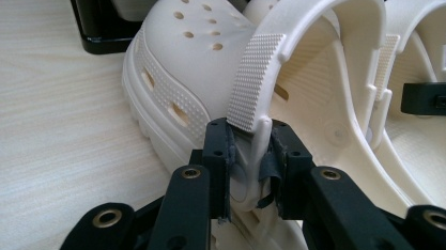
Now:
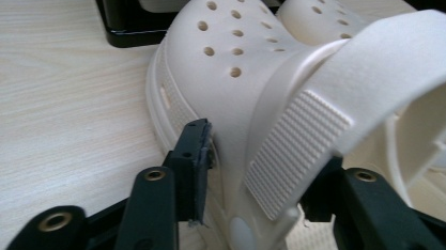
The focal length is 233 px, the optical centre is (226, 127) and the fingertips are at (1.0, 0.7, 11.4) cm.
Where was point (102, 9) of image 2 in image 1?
[77, 17]
